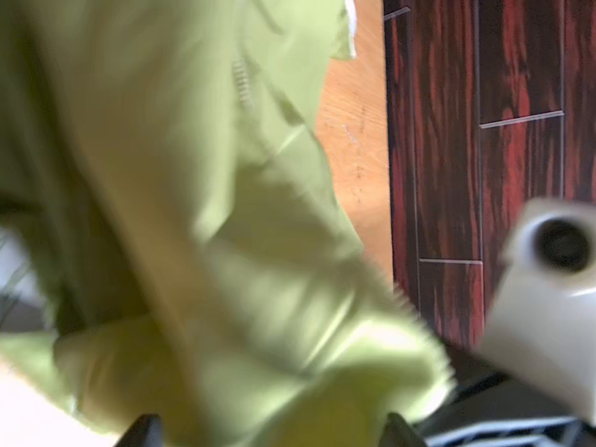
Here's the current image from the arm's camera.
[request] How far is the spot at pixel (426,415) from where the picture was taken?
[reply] about 0.104 m
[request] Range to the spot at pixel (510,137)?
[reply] about 0.625 m
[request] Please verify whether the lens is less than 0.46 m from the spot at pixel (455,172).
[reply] no
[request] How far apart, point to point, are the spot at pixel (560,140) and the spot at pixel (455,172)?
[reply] about 0.151 m
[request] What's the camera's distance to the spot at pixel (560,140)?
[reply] about 0.591 m
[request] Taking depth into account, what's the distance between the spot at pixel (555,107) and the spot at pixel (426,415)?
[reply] about 0.649 m
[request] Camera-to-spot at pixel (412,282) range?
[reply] about 0.729 m
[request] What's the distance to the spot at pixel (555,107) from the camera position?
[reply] about 0.592 m
